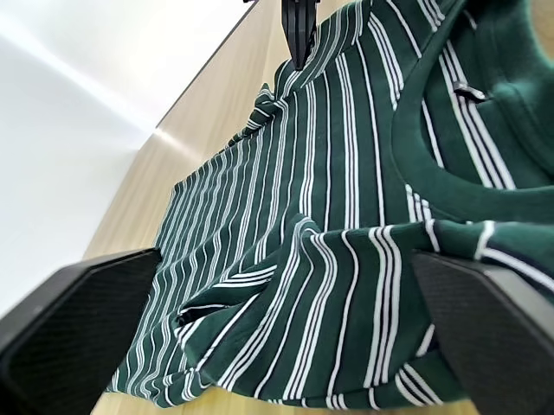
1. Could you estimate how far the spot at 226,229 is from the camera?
Approximately 24.6cm
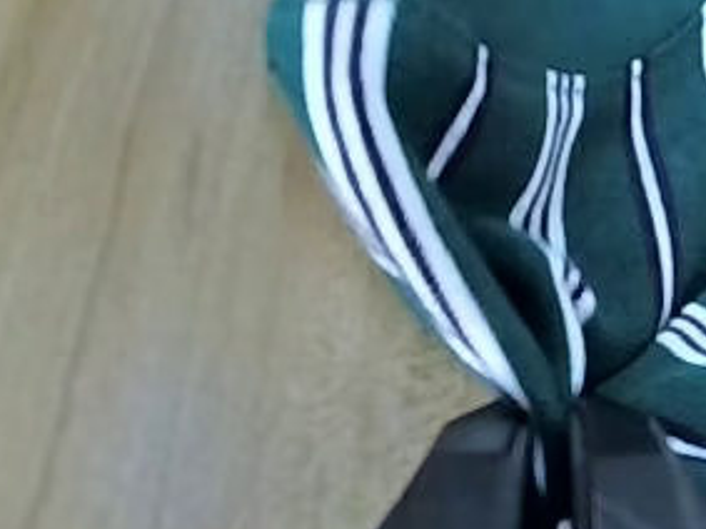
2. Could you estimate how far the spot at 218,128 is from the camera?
Approximately 12.2cm
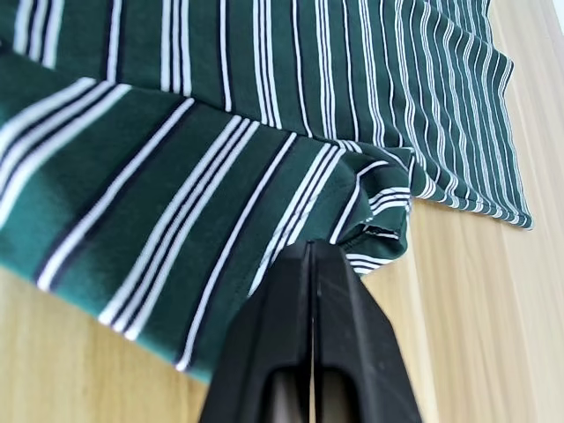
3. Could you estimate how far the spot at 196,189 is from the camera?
Approximately 9.6cm
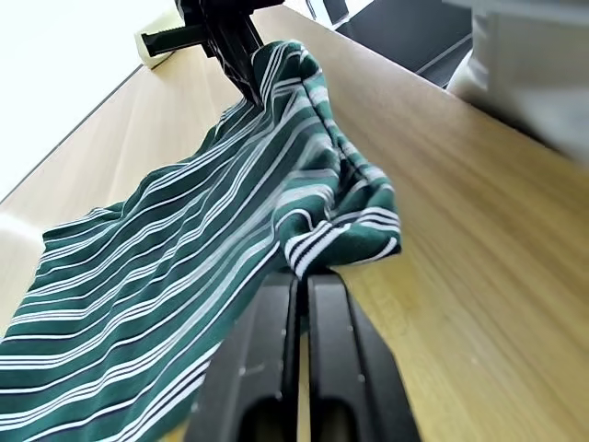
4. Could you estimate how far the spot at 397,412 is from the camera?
Approximately 4.9cm
